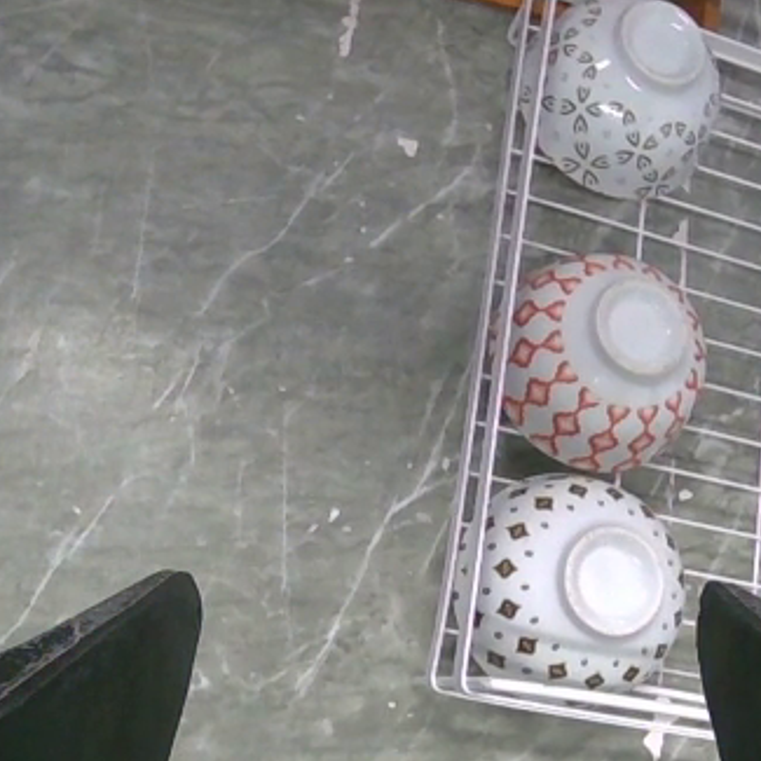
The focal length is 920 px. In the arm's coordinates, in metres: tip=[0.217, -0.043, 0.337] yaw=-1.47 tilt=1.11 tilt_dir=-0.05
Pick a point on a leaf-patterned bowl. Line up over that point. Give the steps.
Leaf-patterned bowl: pixel (628, 106)
Going straight down, the gripper lands at: (279, 657)
Gap right in the picture: about 0.156 m
Gap up in the picture: about 0.276 m
Picture right, in the arm's axes = (cos(yaw), sin(yaw)) = (cos(-1.47), sin(-1.47)) = (0.101, -0.995)
Picture up, in the arm's axes = (-sin(yaw), cos(yaw)) = (0.995, 0.101)
Move = gap right * picture right + gap up * picture up = 0.156 * (0.101, -0.995) + 0.276 * (0.995, 0.101) = (0.290, -0.127) m
Goal = tip + move = (0.217, -0.043) + (0.290, -0.127) = (0.507, -0.170) m
Distance to move = sqrt(0.290^2 + (-0.127)^2) = 0.317 m
Already lined up (within 0.02 m)? 0.317 >= 0.02, so no
